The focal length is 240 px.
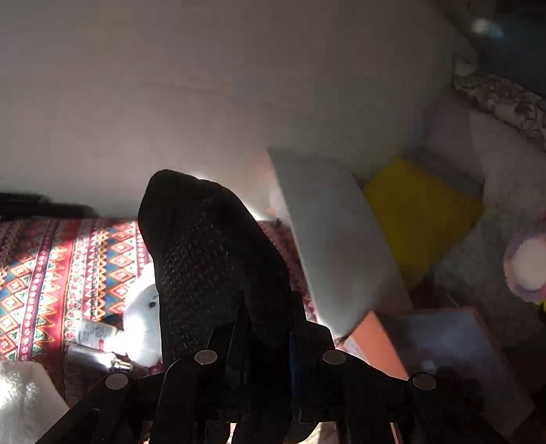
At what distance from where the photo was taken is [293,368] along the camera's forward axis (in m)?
0.073

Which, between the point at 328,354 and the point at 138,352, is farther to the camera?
the point at 138,352

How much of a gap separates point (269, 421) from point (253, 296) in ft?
0.184

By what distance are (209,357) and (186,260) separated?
64 millimetres

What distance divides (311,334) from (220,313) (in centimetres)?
4.6

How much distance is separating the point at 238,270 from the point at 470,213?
629 mm

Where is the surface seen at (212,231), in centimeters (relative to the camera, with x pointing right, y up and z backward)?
(-2.9, -0.5, -11.8)

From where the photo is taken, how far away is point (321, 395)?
6.3 cm

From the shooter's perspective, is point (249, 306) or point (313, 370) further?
point (249, 306)

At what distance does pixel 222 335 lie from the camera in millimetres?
90

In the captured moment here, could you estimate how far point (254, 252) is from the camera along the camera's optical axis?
0.360 ft

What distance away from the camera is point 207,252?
11.9 cm

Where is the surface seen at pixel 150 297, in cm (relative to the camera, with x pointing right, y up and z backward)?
(-16.4, -10.2, -29.3)

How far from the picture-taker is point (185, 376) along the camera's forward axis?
0.063 m

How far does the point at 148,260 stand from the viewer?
41.2 cm

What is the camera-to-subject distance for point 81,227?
401mm

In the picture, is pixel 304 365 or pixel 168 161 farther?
pixel 168 161

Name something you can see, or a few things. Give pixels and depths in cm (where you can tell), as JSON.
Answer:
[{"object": "white plush toy", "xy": [142, 322], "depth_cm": 27.1}, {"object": "yellow cushion", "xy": [421, 216]}, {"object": "white box", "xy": [335, 240]}, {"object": "metal-based bulb", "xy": [95, 359]}, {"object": "patterned tablecloth", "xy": [21, 279]}, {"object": "orange-rimmed box", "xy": [452, 349]}]
